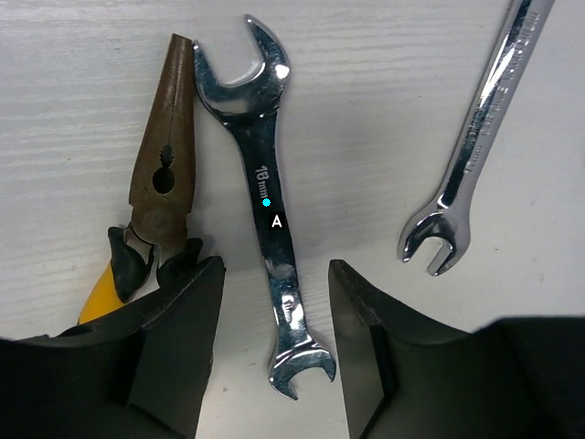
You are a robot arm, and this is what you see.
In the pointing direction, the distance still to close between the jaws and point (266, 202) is 0.014 m.
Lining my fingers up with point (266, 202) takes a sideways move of 0.003 m to the left.
